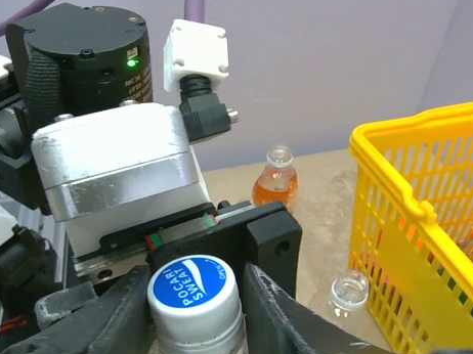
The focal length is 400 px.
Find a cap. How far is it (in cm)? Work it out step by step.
Location: (194, 300)
Opposite edges: (155, 322), (240, 304)
Size in pixels = √((240 − 155)² + (322 − 304)²) = 87 px
Actual size ≈ 2.7 cm
Distance from the camera = focal length × actual size ÷ size in pixels = 400 × 2.7 ÷ 87 = 12.4 cm
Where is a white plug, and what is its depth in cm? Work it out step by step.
Location: (196, 49)
Opposite edges: (164, 56), (227, 56)
Size in pixels = 227 − 164 = 63 px
Actual size ≈ 2.0 cm
Distance from the camera = focal length × actual size ÷ size in pixels = 400 × 2.0 ÷ 63 = 12.7 cm
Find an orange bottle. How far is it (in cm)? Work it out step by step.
Location: (275, 185)
Opposite edges: (262, 172), (297, 181)
Size in pixels = √((297 − 262)² + (181 − 172)²) = 36 px
Actual size ≈ 4.6 cm
Distance from the camera = focal length × actual size ÷ size in pixels = 400 × 4.6 ÷ 36 = 51.1 cm
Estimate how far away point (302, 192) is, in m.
0.749
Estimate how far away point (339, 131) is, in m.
0.846
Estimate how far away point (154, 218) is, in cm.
16.1
